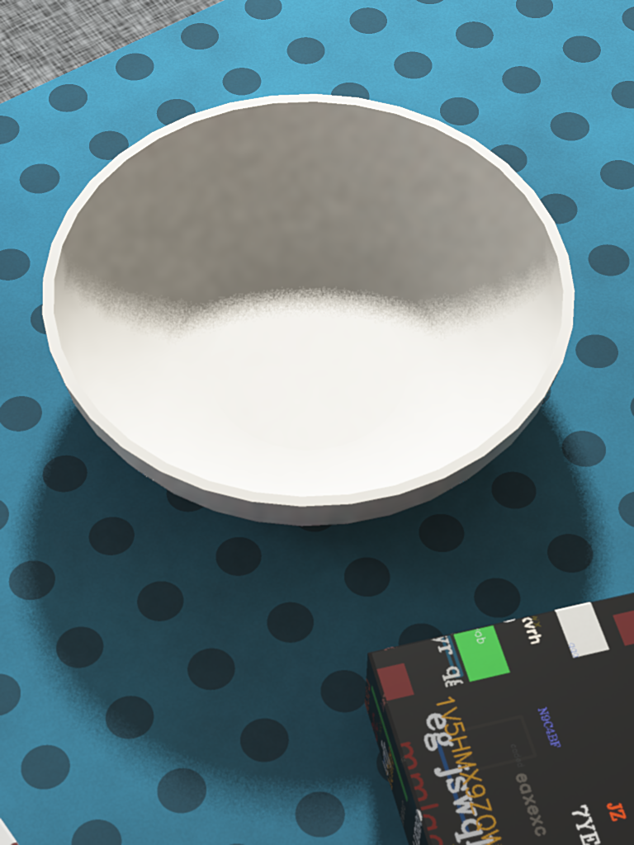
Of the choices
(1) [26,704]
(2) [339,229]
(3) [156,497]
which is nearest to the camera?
(1) [26,704]

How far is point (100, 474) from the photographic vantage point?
0.580m

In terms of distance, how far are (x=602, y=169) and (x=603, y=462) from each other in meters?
0.111

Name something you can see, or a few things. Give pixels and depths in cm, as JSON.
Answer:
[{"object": "bowl", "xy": [308, 308], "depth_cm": 61.0}]

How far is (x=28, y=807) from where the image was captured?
0.520m

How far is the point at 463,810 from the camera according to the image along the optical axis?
49.0cm

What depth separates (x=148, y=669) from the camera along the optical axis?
0.543 meters

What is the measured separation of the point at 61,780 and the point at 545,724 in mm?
123

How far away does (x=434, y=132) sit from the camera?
602mm

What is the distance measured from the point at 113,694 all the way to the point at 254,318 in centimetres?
12.7

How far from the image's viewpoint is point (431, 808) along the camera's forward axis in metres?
0.490

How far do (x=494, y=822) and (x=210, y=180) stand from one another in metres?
0.220

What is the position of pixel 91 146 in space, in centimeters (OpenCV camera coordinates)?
(-7.1, -8.7, 65.2)

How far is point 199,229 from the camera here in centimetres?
61.4

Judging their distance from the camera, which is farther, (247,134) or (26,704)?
(247,134)

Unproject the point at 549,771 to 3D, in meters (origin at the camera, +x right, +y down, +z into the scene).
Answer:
(0.055, 0.083, 0.496)

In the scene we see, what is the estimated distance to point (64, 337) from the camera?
567mm

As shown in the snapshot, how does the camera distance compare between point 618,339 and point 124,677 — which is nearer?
point 124,677
